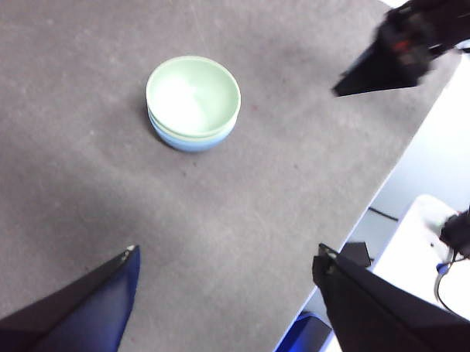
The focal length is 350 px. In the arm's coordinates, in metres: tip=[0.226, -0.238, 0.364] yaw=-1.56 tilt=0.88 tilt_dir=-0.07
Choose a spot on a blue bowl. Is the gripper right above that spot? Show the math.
Blue bowl: pixel (183, 145)
Spot straight below the gripper: (202, 348)
Offset right in the picture ≈ -0.039 m
Offset up in the picture ≈ 0.277 m
Picture right, in the arm's axes = (cos(yaw), sin(yaw)) = (cos(-1.56), sin(-1.56)) = (0.011, -1.000)
Picture up, in the arm's axes = (-sin(yaw), cos(yaw)) = (1.000, 0.011)
Move = offset right · picture right + offset up · picture up = -0.039 · (0.011, -1.000) + 0.277 · (1.000, 0.011) = (0.277, 0.042) m
Target = tip + move = (0.226, -0.238) + (0.277, 0.042) = (0.503, -0.196) m
Length of the move = √(0.277² + 0.042²) = 0.280 m
Lined up (within 0.02 m)? 0.280 ≥ 0.02, so no
